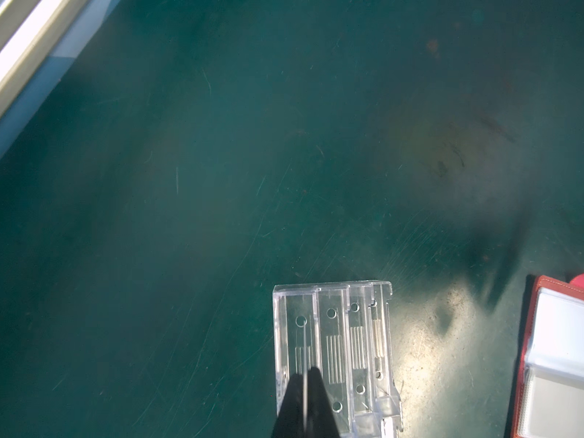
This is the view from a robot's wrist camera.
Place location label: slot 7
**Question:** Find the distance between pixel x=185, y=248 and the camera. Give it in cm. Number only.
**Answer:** 21.8

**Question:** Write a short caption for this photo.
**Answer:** A robot gripper reaches toward a clear plastic piece on a worn tabletop.

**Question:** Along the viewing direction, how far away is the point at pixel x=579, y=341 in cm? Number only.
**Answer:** 21.7

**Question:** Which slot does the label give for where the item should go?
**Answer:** Slot 7

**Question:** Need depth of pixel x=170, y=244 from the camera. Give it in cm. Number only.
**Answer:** 21.8

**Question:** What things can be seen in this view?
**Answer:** A clear ridged plastic piece with small holes, a white item with a red edge, dark gripper fingers, and a pale bar in the top left corner.

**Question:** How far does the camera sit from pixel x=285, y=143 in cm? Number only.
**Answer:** 23.7

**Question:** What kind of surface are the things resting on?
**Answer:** A scratched dark green surface

